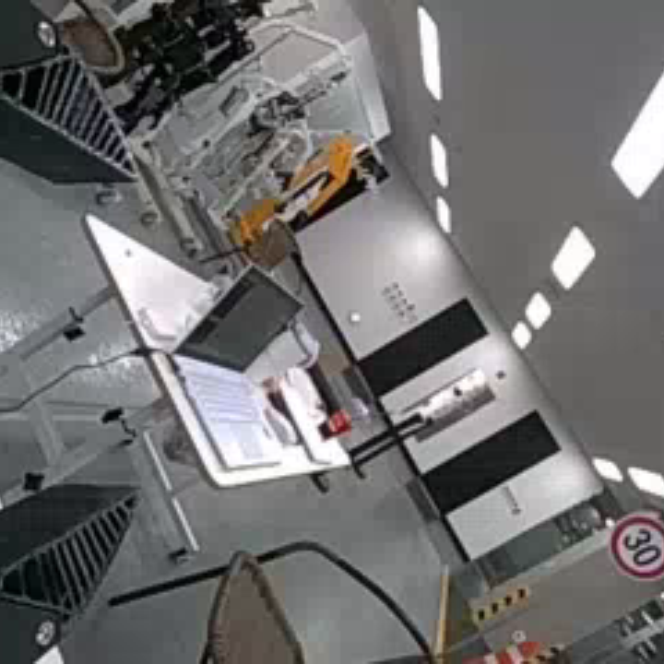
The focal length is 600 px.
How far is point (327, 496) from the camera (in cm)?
466.9
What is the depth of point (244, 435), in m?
1.239
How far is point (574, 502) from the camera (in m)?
9.171
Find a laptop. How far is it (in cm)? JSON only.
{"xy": [255, 308], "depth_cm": 128.0}
